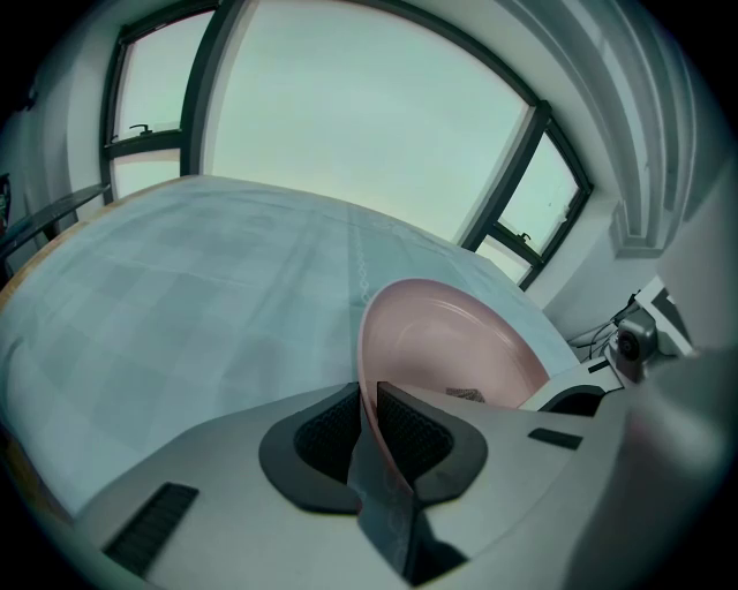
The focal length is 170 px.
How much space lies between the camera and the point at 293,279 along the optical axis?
0.181 metres

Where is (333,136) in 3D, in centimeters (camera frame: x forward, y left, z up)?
(62.9, 16.0, 73.7)

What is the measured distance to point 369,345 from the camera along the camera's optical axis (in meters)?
0.138

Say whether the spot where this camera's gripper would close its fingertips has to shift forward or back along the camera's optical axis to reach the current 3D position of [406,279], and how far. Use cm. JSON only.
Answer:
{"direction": "forward", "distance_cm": 7.6}

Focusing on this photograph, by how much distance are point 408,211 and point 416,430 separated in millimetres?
1001

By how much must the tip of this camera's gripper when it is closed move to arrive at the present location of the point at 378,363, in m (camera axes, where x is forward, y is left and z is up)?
(0.026, 0.000, -0.002)

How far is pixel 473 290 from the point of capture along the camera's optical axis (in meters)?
0.353

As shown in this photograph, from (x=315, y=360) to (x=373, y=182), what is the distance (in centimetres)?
90.5

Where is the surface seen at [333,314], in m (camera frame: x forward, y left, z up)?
(0.166, 0.034, -0.018)

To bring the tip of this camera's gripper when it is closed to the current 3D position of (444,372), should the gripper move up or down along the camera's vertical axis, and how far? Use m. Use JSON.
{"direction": "down", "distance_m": 0.023}

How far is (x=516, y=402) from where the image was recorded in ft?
0.491

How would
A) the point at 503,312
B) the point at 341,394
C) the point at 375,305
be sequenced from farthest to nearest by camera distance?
1. the point at 503,312
2. the point at 375,305
3. the point at 341,394

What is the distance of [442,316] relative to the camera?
0.211 metres

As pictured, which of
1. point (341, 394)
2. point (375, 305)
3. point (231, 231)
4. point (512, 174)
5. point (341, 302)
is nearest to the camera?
point (341, 394)

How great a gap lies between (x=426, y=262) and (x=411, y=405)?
1.119 ft

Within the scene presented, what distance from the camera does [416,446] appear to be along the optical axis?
0.211 ft

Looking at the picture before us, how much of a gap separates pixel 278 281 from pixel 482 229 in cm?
112.6

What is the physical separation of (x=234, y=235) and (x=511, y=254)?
60.95 inches

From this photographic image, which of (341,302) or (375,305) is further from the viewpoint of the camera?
(341,302)

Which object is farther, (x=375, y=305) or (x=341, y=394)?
(x=375, y=305)

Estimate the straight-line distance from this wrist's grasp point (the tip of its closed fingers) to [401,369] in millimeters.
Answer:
41

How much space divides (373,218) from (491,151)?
88.9cm

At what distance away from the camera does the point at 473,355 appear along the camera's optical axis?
18.5 cm

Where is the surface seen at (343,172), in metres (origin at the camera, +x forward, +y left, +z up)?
(0.740, 0.124, 0.604)

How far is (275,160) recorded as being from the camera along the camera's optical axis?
0.663 metres

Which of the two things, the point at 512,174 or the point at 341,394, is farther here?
the point at 512,174

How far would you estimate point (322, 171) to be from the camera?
0.727m
